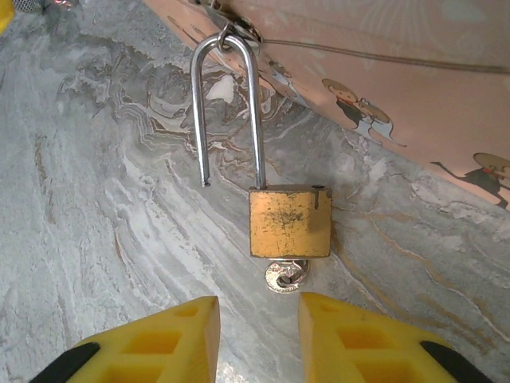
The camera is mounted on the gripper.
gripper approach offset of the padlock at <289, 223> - 0.025 meters.
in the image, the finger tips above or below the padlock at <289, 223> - Below.
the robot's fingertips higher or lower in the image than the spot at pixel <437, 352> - Higher.
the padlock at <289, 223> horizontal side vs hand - Right.
